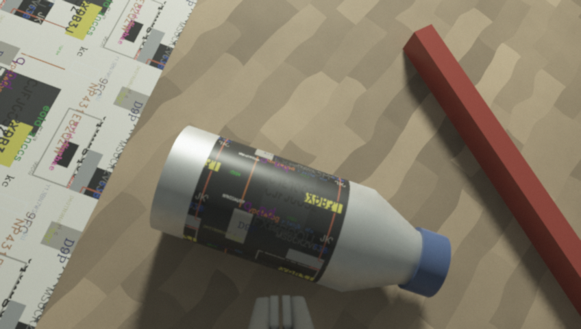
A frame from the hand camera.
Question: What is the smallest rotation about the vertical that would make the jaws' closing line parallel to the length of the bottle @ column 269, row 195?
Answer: around 19 degrees

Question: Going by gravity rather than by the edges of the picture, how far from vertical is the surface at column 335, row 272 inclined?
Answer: around 37 degrees

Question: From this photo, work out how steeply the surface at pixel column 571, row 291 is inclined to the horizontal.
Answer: around 90 degrees

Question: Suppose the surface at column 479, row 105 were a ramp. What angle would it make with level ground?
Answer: around 0 degrees

